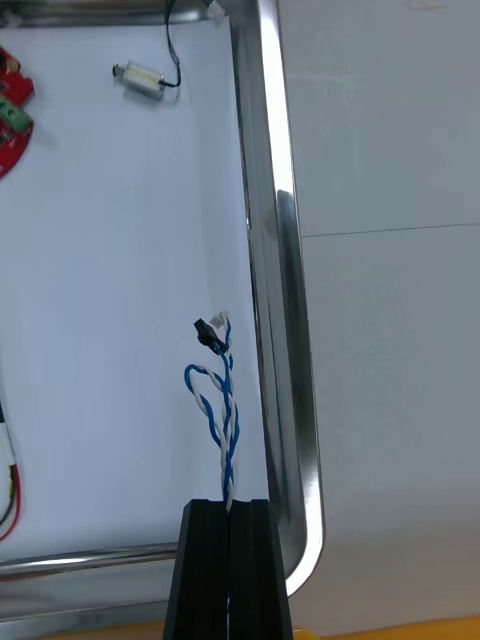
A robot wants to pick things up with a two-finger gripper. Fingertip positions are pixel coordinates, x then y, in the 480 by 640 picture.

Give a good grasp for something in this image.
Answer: [[129, 109], [150, 56]]

